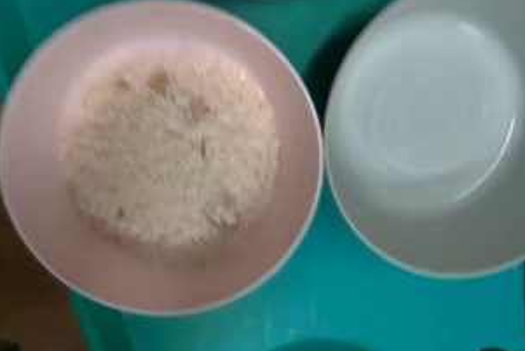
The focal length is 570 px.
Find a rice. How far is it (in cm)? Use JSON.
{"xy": [171, 135], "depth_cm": 23.9}
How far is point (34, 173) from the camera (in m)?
0.226
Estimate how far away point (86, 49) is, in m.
0.220
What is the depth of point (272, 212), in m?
0.242
